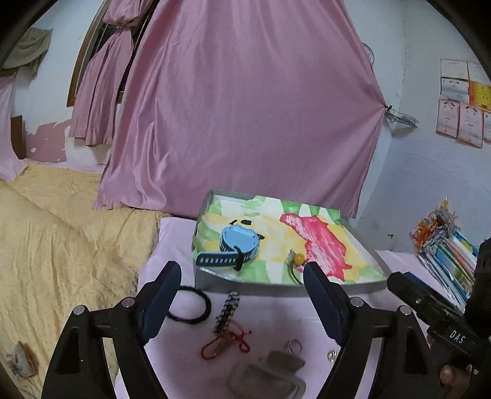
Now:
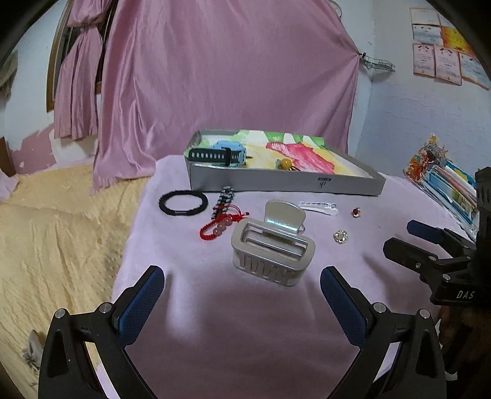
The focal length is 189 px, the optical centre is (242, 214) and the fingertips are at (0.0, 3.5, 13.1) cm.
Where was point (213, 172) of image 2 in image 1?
[220, 279]
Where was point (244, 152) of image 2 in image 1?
[257, 243]
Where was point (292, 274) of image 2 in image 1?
out of view
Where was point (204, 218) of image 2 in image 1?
[206, 330]
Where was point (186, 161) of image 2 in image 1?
[194, 263]
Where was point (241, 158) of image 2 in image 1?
[253, 254]
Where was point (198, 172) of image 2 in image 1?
[205, 276]
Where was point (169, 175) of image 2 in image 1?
[174, 252]
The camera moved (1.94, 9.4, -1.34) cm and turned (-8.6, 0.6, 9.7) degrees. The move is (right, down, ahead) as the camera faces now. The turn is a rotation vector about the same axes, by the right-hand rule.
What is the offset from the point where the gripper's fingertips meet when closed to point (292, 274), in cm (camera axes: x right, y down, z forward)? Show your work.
Match in image 1: out of view, so can't triangulate
Estimated depth: about 12.3 cm
Right of the camera: about 3.4 cm
Down from the camera: about 4.2 cm
Offset = (right, down, depth) - fingertips = (3.4, 4.2, 12.3) - (0.0, 3.5, 13.1) = (3.4, 0.7, -0.8) cm
Between the fingers? maybe
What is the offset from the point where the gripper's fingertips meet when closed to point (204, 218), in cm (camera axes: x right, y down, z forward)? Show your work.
Match in image 1: (206, 330)
Lens distortion: too large to triangulate
Estimated depth: about 19.4 cm
Right of the camera = (x - centre x) * depth / focal length = (204 - 242) * 19.4 / 189 = -3.9 cm
Down from the camera = (y - centre y) * depth / focal length = (218 - 214) * 19.4 / 189 = 0.4 cm
Offset = (right, down, depth) - fingertips = (-3.9, 0.4, 19.4) - (0.0, 3.5, 13.1) = (-3.9, -3.1, 6.3) cm
Between the fingers? no
